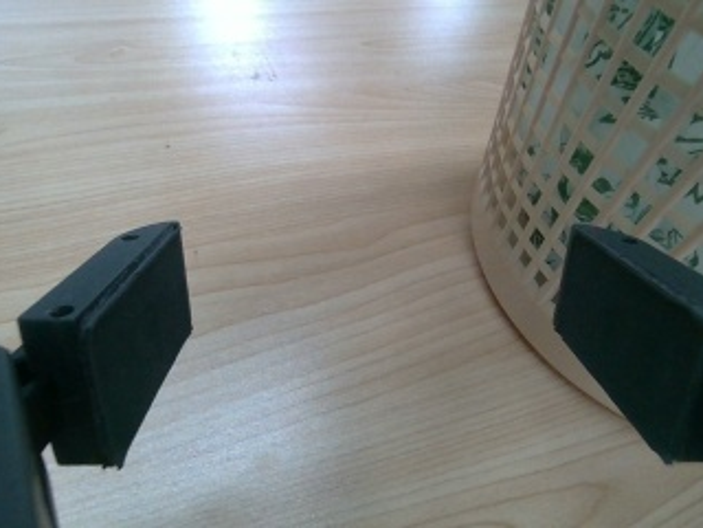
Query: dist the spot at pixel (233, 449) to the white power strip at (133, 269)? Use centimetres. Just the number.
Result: Not found.
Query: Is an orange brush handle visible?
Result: No.
Query: Where in the image do you see a cream lattice basket, and how far from the camera (in centimetres)?
Result: (651, 141), 13.2 centimetres
Query: For this image, is the camera closer to the spot at pixel (491, 438) or not, when compared with the spot at pixel (42, 100)?
Result: Yes.
Query: I'm wondering how far the spot at pixel (165, 188) is from the spot at pixel (447, 225). Use centimetres. Just the number.
Result: 13.8
